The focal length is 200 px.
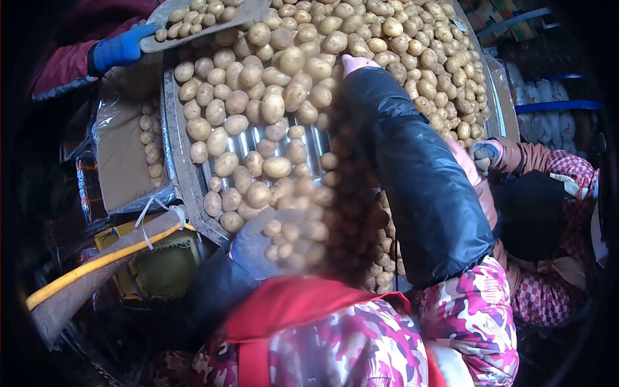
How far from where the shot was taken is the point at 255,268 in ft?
0.953

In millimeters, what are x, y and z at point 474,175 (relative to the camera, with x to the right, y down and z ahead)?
(325, -45, 303)

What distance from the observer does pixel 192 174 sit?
34.7 centimetres

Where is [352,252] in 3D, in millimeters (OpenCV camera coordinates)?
(92, 130, 452)

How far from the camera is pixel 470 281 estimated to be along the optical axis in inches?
5.26

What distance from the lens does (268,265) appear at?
12.11 inches

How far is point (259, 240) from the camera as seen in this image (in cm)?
30.4

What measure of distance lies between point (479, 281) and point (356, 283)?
385 mm

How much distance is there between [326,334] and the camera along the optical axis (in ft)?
0.483

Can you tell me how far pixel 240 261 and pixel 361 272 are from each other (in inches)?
12.60

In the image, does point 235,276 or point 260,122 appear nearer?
point 235,276

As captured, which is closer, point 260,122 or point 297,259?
point 260,122

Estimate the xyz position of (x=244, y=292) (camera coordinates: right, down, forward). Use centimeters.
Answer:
(-10.8, 14.9, 27.3)

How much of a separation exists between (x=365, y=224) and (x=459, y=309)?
1.038 feet

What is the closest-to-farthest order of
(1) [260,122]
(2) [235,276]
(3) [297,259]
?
(2) [235,276] < (1) [260,122] < (3) [297,259]

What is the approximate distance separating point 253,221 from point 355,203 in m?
0.223

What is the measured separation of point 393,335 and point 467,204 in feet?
0.483

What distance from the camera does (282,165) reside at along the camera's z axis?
0.363 meters

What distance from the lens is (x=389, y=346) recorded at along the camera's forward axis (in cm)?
12.0

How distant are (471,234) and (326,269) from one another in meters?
0.351

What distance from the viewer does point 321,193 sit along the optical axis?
1.283ft

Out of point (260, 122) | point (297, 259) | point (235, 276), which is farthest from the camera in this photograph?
point (297, 259)
